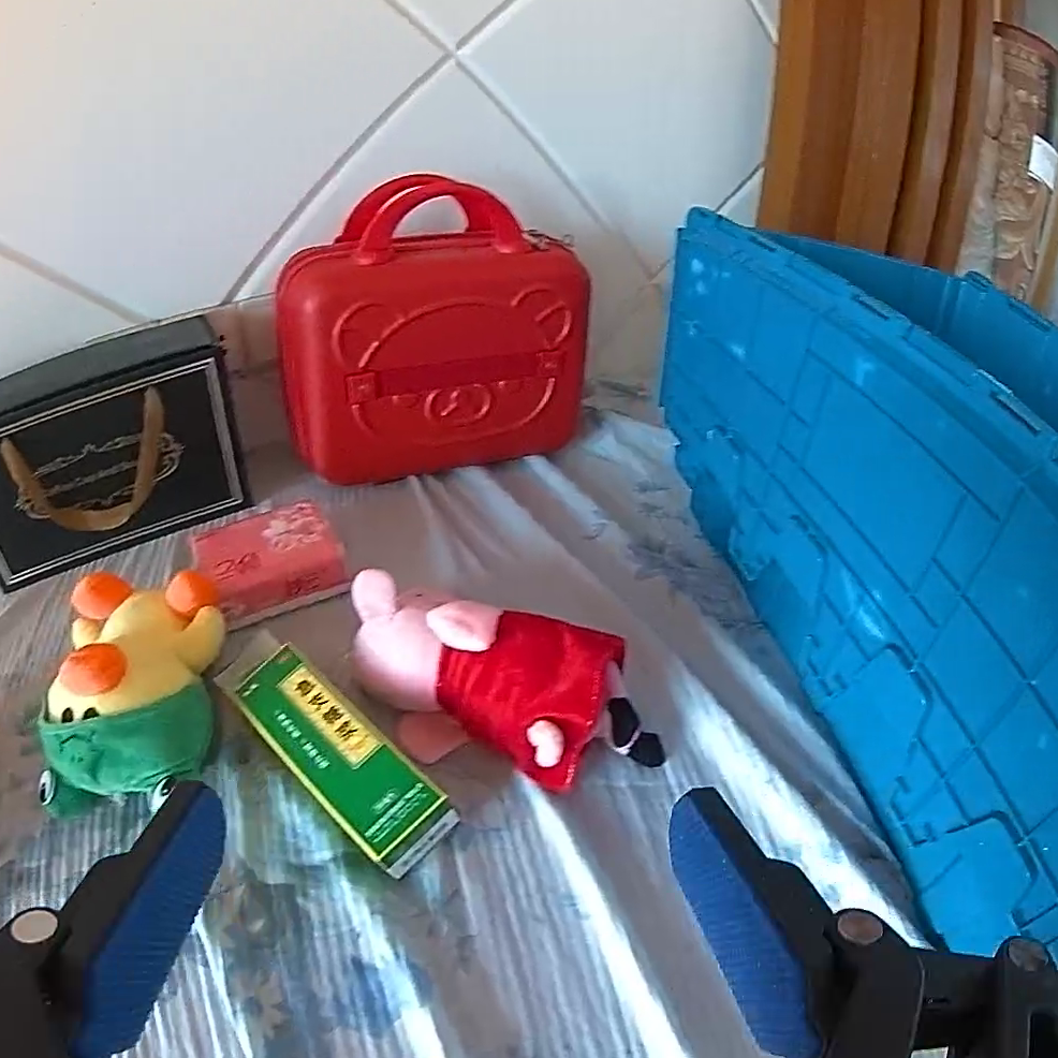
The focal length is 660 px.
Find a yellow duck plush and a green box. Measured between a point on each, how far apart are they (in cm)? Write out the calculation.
Yellow duck plush: at (133, 694), depth ≈ 37.2 cm
Green box: at (337, 759), depth ≈ 37.6 cm
Gap in the image plane ≈ 13.2 cm
Depth gap = 37.6 − 37.2 = 0.4 cm
Distance = √(gap in the image plane² + depth gap²) = √(13.2² + 0.4²) = 13.2 cm
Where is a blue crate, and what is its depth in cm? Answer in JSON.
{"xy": [959, 576], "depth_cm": 25.1}
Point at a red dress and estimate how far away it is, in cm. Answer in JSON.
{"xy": [498, 684], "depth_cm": 38.8}
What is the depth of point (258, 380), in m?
0.66
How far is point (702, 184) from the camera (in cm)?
70.2
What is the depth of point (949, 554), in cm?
25.8
